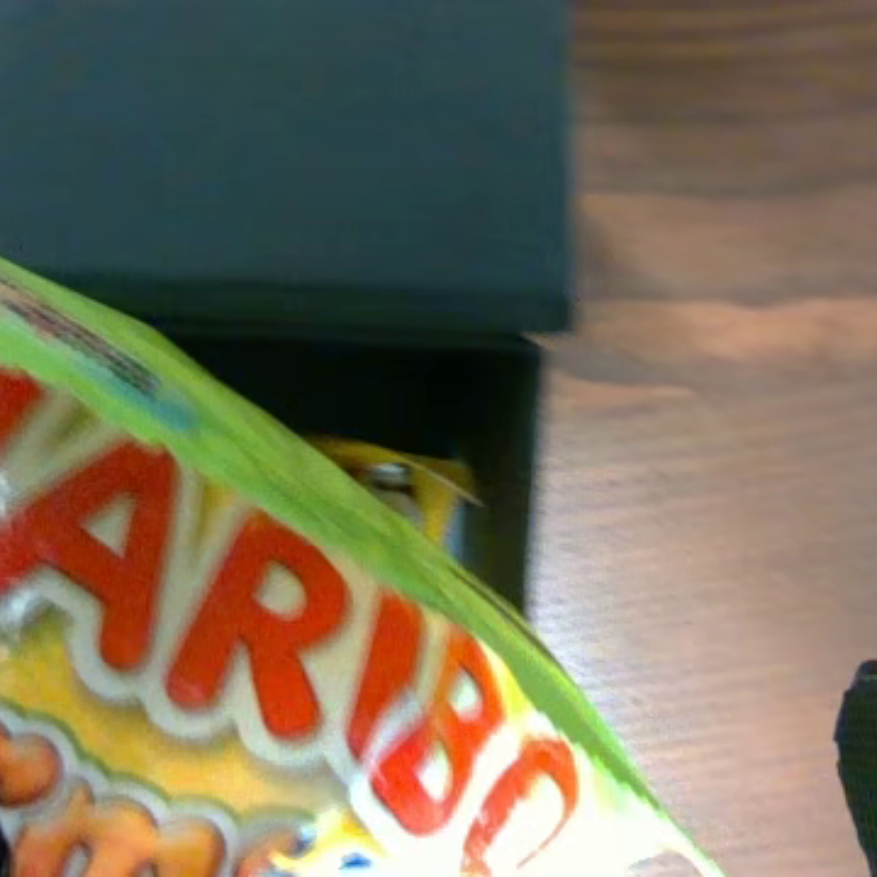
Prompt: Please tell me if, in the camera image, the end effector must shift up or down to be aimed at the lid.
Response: up

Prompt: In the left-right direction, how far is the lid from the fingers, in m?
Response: left 0.026m

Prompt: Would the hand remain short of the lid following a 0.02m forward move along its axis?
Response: yes

